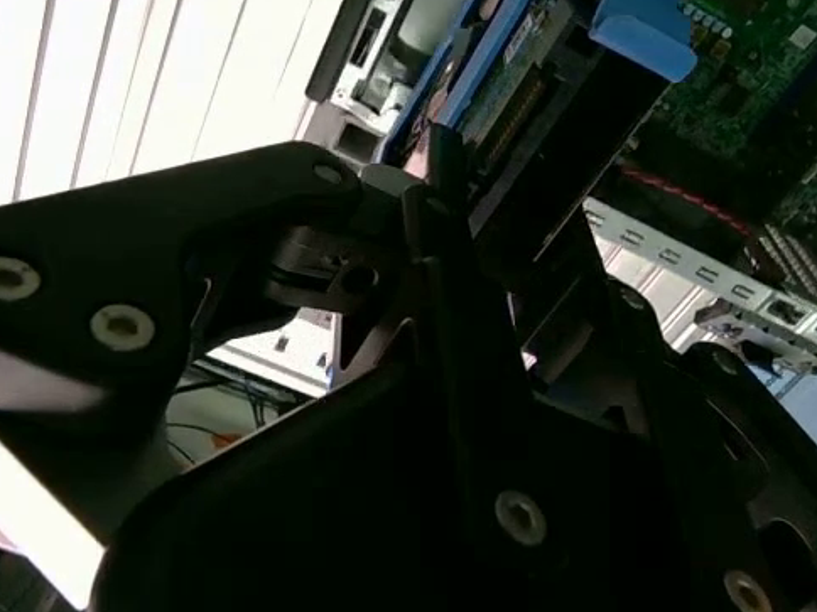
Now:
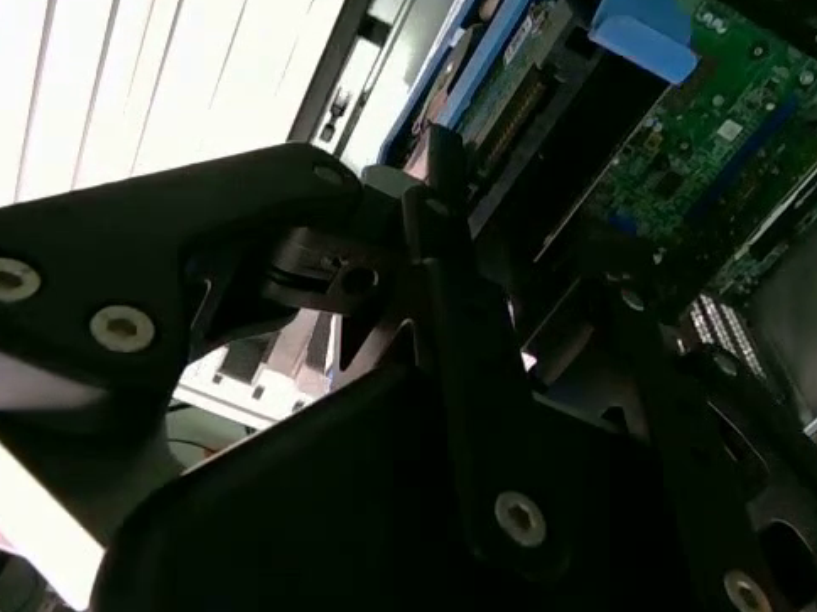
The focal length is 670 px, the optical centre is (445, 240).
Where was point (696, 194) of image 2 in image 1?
[762, 111]
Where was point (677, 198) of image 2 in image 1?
[743, 115]
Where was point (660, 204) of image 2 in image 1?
[724, 122]
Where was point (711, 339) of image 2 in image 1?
[783, 264]
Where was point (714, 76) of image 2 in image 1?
out of view
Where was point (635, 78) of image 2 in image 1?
on the gripper
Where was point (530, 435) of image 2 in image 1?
on the gripper
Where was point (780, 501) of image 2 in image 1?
on the gripper
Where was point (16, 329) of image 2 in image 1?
on the gripper
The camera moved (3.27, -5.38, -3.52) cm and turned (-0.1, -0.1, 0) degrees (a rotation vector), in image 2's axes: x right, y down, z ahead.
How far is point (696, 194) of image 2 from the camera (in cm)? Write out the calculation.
Same point in image 1: (762, 111)
Lens distortion: small
Without the rotation = (762, 111) rotated by (0.1, 0.1, 0) degrees = (764, 110)
Disparity in y = 110 − 194 = -84 px
Pixels from centre = 110 − 240 = -130 px
Depth = (focal length × move down − pixels from centre × move ahead) / disparity = (670 × (-5.38) − (-130) × (-3.52)) / (-84) = (-3604.6 − 457.6) / (-84) = -4062.2 / (-84) = 48.4 cm
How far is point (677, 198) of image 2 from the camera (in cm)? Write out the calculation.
Same point in image 1: (743, 115)
Lens distortion: small
Without the rotation = (743, 115) rotated by (0.1, 0.1, 0) degrees = (744, 114)
Disparity in y = 114 − 198 = -84 px
Pixels from centre = 114 − 240 = -126 px
Depth = (focal length × move down − pixels from centre × move ahead) / disparity = (670 × (-5.38) − (-126) × (-3.52)) / (-84) = (-3604.6 − 443.52) / (-84) = -4048.12 / (-84) = 48.2 cm
